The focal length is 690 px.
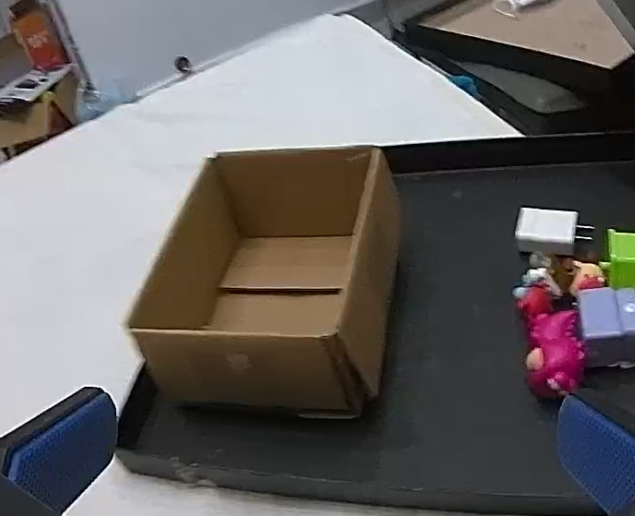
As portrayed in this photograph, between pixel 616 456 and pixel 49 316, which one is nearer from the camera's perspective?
pixel 616 456

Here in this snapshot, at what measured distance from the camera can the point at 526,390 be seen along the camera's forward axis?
1.551 ft

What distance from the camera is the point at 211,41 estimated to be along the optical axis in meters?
1.960

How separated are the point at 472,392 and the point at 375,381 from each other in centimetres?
7.2

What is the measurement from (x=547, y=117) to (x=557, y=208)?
0.212 meters

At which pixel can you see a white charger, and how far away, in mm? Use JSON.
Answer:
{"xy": [545, 229], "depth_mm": 552}

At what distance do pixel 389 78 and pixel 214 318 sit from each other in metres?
0.417

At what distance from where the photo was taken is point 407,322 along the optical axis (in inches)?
21.65

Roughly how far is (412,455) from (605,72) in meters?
0.491

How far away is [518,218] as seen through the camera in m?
0.598

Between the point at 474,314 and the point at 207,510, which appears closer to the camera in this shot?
the point at 207,510

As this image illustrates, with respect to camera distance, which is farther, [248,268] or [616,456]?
[248,268]

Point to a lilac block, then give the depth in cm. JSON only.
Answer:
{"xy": [612, 326], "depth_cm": 44.1}

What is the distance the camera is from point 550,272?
1.682 ft

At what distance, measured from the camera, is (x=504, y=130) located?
2.301ft

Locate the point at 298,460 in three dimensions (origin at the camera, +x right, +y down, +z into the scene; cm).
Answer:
(-1.4, 14.6, 48.0)

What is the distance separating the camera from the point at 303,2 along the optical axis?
1.995 m

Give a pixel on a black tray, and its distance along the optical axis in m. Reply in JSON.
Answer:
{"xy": [461, 449], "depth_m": 0.454}

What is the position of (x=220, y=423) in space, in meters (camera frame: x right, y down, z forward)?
(-0.076, 0.128, 0.520)

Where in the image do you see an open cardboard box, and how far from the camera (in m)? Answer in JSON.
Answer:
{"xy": [274, 296], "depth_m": 0.598}

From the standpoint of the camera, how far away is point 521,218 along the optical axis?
568mm
